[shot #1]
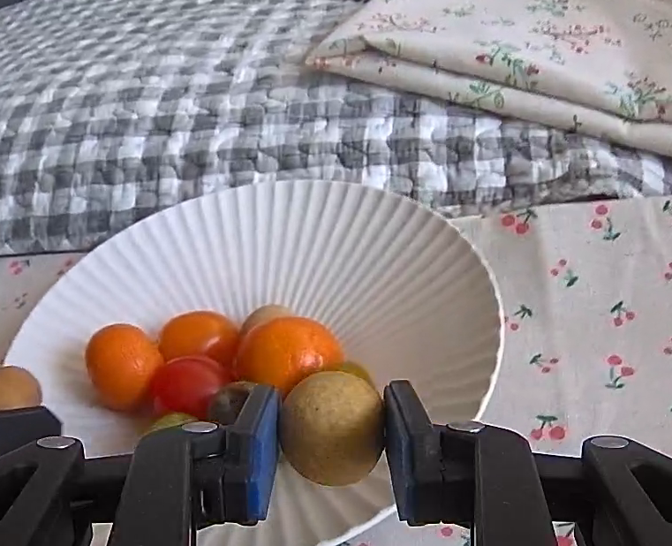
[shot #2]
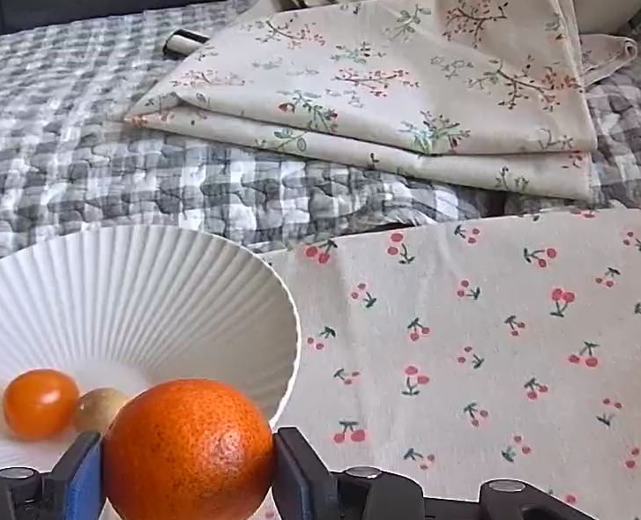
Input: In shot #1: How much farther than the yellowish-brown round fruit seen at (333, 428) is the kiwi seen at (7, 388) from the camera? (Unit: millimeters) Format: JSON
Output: {"answer_mm": 75}
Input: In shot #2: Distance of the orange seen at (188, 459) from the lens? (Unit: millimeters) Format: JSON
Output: {"answer_mm": 120}
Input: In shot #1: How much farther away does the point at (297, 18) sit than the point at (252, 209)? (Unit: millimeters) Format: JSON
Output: {"answer_mm": 174}
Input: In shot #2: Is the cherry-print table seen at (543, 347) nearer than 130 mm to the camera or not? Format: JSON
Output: {"answer": false}
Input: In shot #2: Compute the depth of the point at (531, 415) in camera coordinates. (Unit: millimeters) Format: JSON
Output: {"answer_mm": 277}
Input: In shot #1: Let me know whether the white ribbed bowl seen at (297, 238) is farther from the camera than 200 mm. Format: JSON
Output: {"answer": true}
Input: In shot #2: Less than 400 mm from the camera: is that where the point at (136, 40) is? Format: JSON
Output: {"answer": false}
